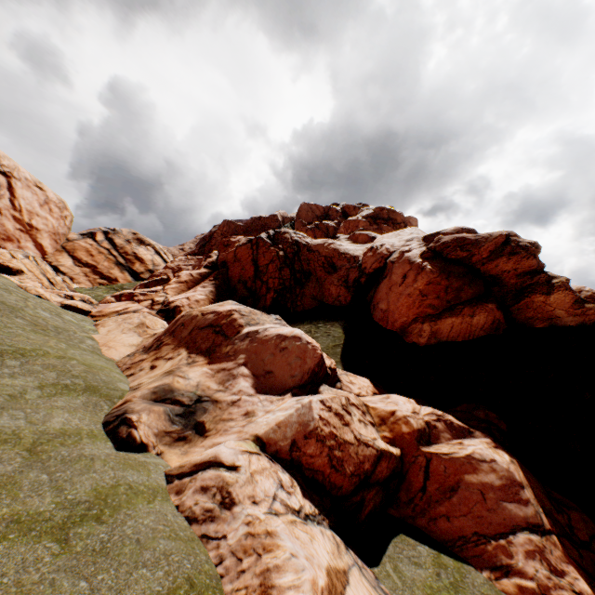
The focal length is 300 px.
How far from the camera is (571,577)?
1049cm

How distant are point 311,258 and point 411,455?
28124mm

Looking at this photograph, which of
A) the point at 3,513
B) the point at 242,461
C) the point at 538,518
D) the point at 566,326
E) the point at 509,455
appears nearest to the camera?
the point at 3,513

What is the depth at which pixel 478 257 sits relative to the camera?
2402 centimetres

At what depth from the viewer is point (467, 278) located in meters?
24.2

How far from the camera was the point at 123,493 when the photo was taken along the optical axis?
7645mm

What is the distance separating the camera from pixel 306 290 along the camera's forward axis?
3688 cm

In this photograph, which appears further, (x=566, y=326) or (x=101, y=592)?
(x=566, y=326)

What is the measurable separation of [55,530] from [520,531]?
49.6 feet

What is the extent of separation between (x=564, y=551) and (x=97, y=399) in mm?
18997

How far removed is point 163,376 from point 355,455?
30.1ft

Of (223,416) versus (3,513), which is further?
(223,416)

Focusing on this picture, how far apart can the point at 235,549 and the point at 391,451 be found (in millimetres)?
8222

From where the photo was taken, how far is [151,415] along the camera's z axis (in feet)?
36.2

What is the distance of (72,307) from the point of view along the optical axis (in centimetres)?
2558

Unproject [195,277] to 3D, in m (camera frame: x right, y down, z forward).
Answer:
(-13.44, -2.64, 39.28)

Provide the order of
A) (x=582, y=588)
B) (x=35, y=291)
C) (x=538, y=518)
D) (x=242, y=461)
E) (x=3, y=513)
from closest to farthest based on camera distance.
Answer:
(x=3, y=513) < (x=242, y=461) < (x=582, y=588) < (x=538, y=518) < (x=35, y=291)

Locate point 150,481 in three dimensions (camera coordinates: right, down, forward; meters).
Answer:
(-4.37, 5.44, 8.82)

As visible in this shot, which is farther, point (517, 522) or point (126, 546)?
point (517, 522)

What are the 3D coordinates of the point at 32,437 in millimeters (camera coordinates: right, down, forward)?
(-7528, 3968, 8438)

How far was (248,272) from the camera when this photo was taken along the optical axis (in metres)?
38.0

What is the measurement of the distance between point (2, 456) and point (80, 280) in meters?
45.4

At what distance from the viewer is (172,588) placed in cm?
595
